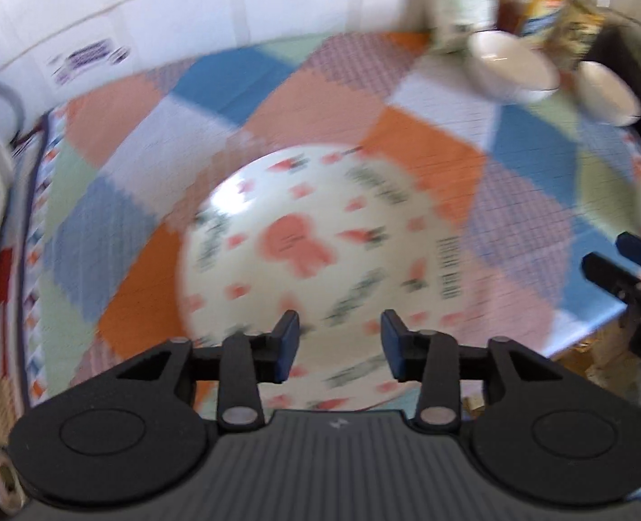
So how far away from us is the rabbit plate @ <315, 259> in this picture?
0.255m
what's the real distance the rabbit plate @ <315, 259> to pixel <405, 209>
0.081m
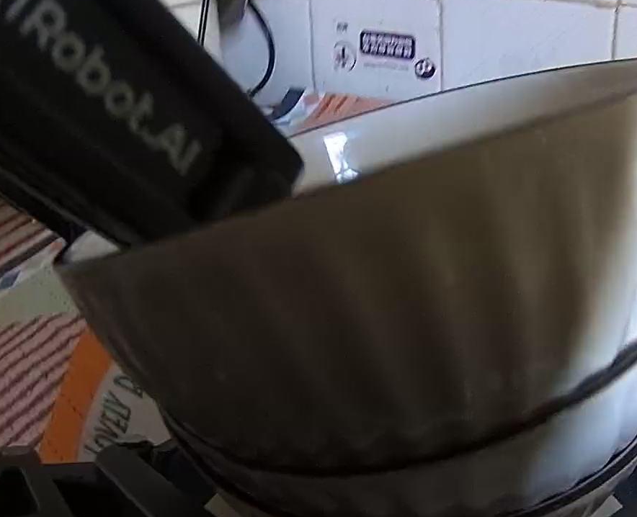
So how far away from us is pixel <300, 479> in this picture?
0.066m
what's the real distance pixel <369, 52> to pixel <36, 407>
0.417m
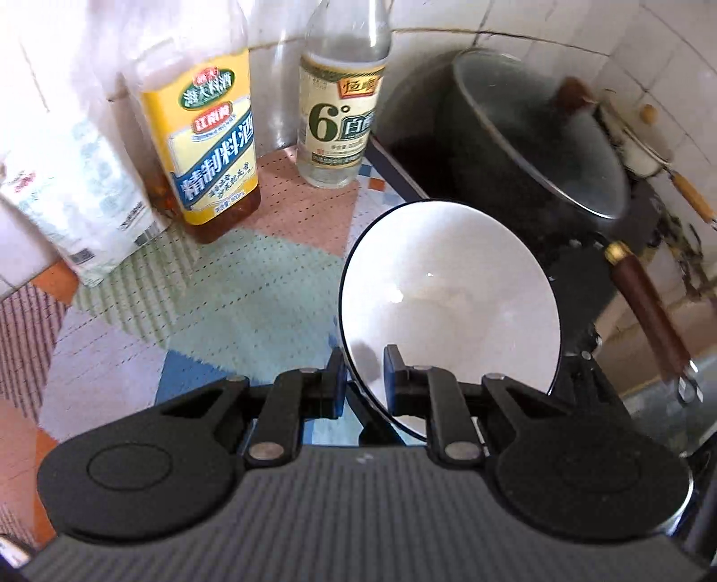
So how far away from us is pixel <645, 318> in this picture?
0.199m
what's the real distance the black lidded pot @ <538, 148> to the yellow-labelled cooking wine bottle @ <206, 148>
0.271m
